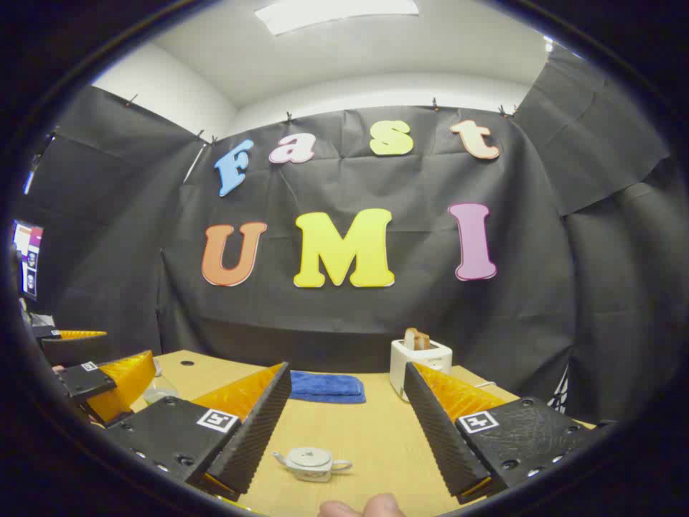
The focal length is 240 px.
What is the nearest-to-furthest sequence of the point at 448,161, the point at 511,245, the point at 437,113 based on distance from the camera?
the point at 511,245
the point at 448,161
the point at 437,113

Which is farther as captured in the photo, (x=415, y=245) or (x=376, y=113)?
(x=376, y=113)

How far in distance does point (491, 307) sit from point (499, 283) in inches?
4.00

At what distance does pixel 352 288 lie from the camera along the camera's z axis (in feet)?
2.562

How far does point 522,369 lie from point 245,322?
1.096 m

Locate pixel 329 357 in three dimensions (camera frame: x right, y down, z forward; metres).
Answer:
(-0.057, 0.392, 0.732)

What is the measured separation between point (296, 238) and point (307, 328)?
384mm

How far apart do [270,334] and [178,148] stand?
53.90 inches

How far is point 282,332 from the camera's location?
2.506 feet

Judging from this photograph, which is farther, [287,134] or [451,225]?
[287,134]

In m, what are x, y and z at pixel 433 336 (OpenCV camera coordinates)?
(0.306, 0.303, 0.701)

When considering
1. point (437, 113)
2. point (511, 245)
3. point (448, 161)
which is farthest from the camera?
point (437, 113)

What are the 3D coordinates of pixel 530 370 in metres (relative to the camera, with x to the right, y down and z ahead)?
(0.705, 0.482, 0.546)

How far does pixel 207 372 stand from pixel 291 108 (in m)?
2.352

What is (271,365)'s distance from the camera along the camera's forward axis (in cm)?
74.8

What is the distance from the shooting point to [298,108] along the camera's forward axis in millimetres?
1681

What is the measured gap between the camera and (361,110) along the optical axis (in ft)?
3.439

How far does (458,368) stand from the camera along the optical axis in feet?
2.186

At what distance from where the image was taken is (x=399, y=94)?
1355 millimetres

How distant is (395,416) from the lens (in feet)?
1.326

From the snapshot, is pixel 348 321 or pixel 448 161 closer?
pixel 348 321

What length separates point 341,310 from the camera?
2.506ft

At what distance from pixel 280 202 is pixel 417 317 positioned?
0.752m
